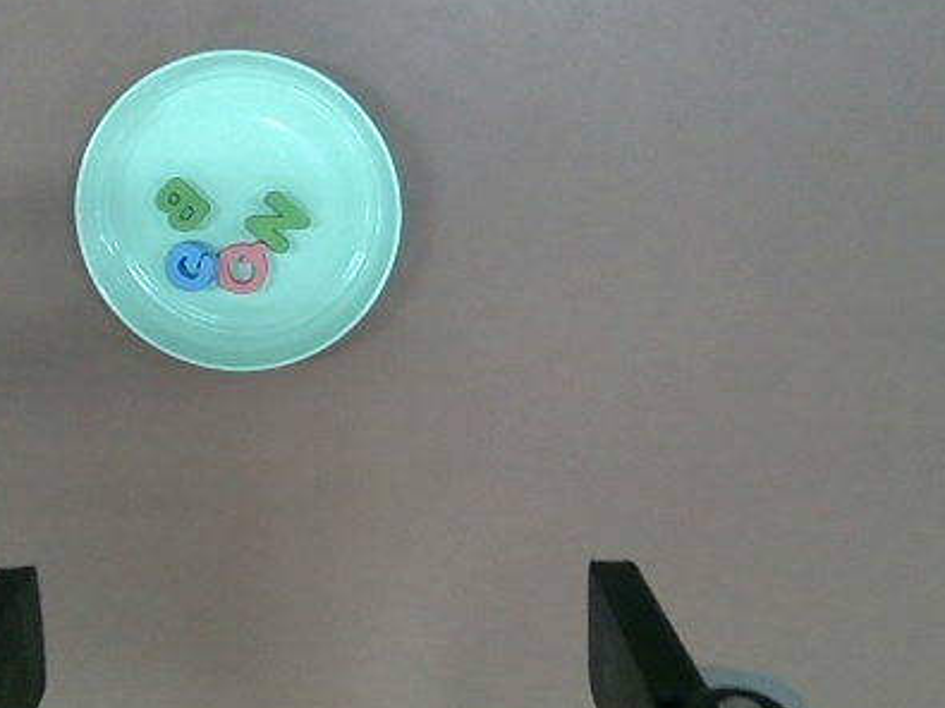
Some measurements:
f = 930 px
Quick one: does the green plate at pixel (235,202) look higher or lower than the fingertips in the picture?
Higher.
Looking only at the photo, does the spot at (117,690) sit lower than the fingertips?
Yes.
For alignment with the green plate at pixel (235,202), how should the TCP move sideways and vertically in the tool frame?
Left: 7.3 cm, up: 3.7 cm.
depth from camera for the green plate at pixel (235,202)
58.2 cm.
